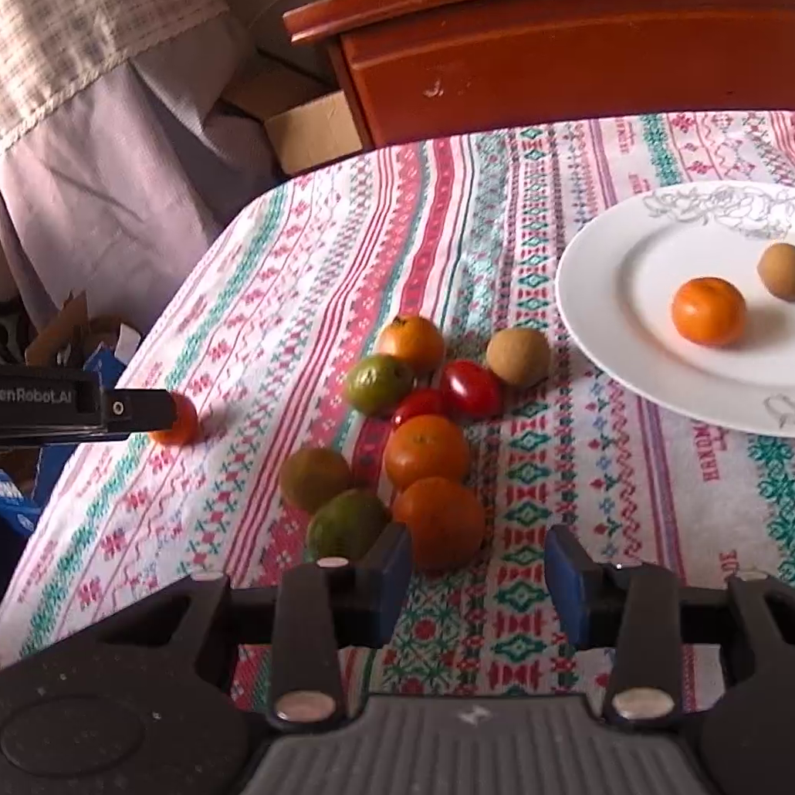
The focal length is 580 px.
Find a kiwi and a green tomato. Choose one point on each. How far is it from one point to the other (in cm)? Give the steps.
Kiwi: at (518, 356), depth ≈ 24.9 cm
Green tomato: at (376, 383), depth ≈ 25.1 cm
Offset across the image ≈ 6.3 cm
Depth offset = 25.1 - 24.9 = 0.2 cm
Distance = √(offset across the image² + depth offset²) = √(6.3² + 0.2²) = 6.3 cm
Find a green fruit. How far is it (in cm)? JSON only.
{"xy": [346, 524], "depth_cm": 19.7}
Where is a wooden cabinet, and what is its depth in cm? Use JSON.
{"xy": [603, 62], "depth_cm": 38.0}
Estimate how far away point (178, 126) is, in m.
0.503
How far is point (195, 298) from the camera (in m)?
0.404
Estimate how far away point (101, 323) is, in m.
0.584
